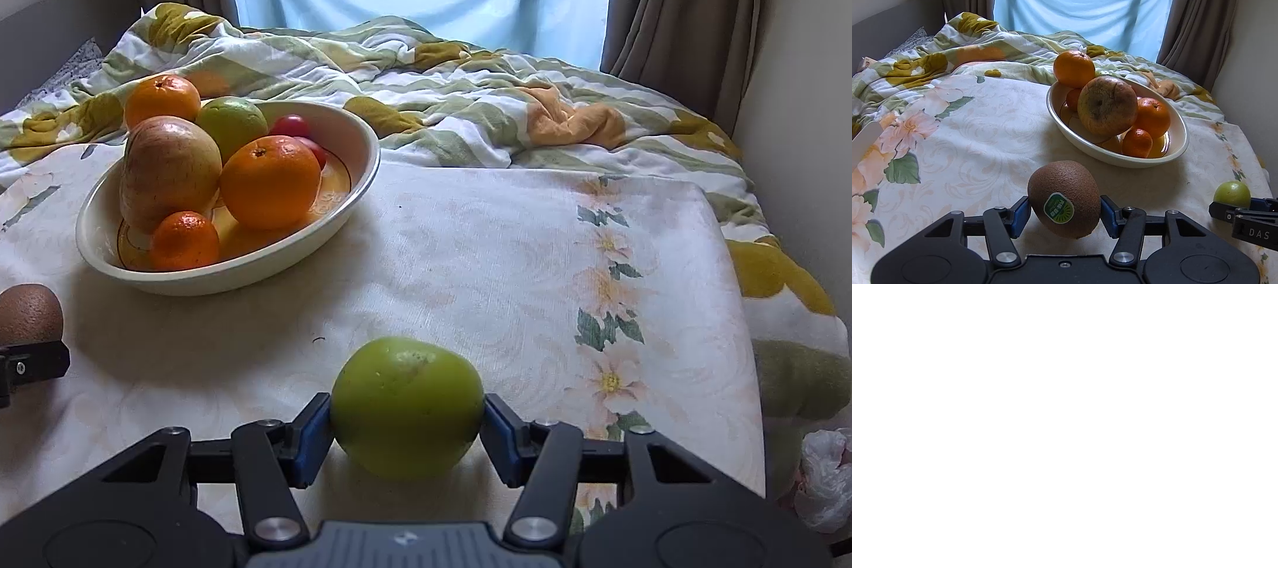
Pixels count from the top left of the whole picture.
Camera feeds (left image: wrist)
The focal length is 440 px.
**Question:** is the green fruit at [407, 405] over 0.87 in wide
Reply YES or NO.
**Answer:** YES.

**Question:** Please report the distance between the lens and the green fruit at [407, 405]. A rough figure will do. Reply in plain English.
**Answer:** The green fruit at [407, 405] has a depth from the camera of 11 cm.

